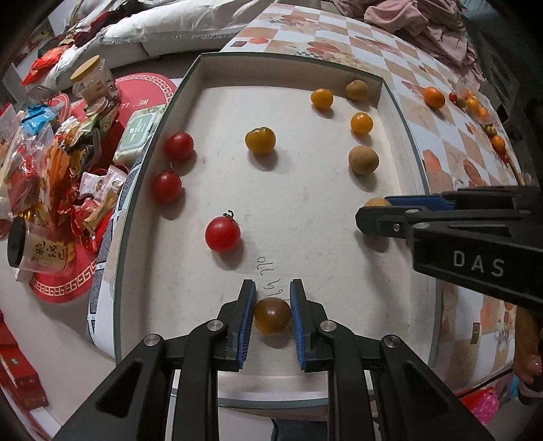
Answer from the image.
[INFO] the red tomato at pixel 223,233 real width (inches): 0.9
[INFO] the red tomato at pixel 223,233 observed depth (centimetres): 11.8
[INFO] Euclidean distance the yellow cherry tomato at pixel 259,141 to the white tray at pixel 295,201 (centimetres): 5.0
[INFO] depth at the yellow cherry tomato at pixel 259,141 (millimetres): 139
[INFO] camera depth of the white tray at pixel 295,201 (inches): 5.8
